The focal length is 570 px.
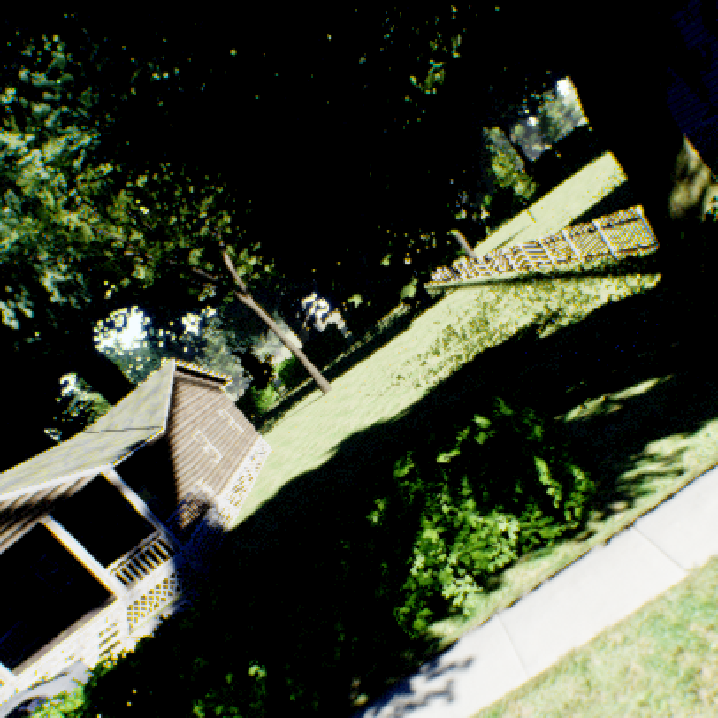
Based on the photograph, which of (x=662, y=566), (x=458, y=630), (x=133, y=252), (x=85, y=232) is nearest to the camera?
(x=662, y=566)

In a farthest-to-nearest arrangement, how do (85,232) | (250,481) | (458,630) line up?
(85,232), (250,481), (458,630)

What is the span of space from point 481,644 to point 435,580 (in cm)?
95

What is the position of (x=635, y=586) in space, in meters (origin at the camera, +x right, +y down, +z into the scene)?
(2.69, 2.21, 5.17)

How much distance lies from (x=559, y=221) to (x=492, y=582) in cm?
2951

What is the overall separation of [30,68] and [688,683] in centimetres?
946

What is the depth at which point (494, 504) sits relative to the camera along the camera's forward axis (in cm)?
647

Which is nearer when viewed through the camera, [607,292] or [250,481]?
[607,292]

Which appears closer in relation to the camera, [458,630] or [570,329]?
[458,630]

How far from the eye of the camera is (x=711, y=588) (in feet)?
15.0

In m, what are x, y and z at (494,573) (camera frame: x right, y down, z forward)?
(1.78, 2.83, 7.05)

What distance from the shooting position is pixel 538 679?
4.89 m

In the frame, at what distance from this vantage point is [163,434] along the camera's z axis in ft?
71.4

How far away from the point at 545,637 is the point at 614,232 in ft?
44.9

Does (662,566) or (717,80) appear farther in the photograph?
(717,80)

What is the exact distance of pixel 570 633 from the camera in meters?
5.15

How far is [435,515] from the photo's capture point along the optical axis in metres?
6.63

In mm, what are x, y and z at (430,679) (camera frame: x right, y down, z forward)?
(808, 3596, 5863)

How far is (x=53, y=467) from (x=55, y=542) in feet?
18.8

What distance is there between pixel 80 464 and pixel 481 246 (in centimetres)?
4501

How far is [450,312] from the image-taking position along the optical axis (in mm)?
31012

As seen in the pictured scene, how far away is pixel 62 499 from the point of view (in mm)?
16839

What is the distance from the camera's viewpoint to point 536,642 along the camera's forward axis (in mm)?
5333
